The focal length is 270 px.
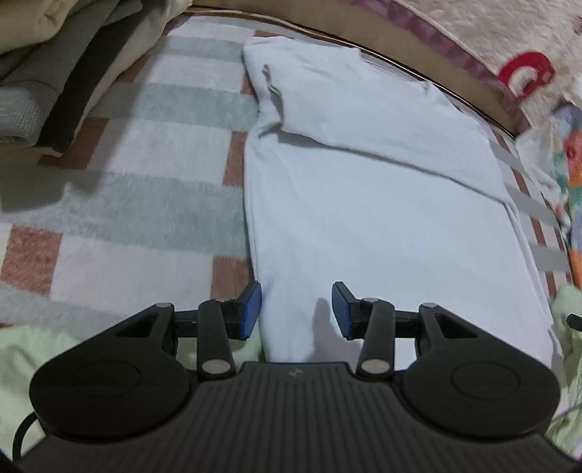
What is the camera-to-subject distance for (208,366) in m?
0.060

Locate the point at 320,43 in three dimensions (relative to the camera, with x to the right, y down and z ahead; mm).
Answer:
(47, -325, 411)

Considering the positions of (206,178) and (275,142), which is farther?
(275,142)

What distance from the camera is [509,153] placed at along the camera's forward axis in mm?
527

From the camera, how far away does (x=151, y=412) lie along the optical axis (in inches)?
1.60

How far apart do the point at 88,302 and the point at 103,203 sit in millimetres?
83

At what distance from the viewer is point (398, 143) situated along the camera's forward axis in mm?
317

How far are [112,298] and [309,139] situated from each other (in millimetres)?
237

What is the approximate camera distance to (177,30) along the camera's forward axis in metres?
0.320

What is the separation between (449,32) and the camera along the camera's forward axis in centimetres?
39.3

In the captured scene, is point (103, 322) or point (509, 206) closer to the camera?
point (103, 322)

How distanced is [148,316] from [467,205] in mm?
390

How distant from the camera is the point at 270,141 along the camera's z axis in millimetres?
261

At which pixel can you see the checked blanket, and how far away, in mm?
(120, 189), 196 mm

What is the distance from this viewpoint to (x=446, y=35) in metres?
0.398

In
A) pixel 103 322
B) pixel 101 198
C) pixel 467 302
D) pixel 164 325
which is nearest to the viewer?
pixel 164 325

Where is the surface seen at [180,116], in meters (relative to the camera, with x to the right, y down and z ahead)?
(-0.116, -0.110, 0.247)

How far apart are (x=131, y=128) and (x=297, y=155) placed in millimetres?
171

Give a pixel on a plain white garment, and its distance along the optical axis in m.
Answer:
(382, 218), 0.263 m
